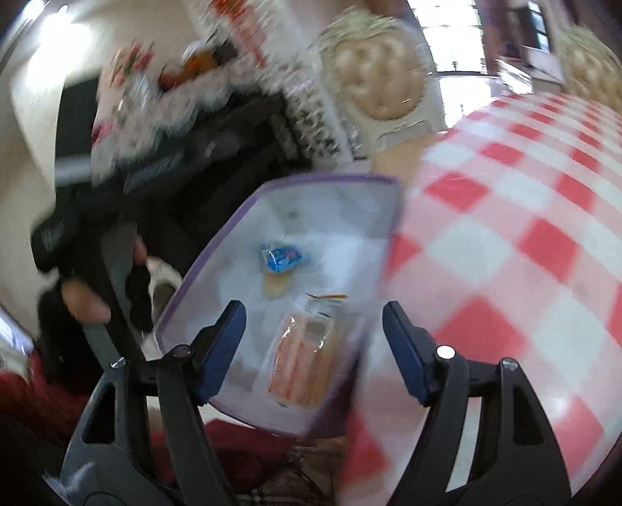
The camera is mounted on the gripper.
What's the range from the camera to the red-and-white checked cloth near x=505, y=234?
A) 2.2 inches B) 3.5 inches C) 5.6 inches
C
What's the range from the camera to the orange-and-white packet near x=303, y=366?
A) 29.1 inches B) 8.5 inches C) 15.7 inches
B
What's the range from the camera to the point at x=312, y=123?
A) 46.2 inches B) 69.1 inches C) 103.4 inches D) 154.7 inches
B
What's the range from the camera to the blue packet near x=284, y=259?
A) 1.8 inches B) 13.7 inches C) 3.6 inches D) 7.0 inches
B
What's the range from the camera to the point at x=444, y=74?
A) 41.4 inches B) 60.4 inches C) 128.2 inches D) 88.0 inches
C
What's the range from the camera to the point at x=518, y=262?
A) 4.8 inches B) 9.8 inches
A
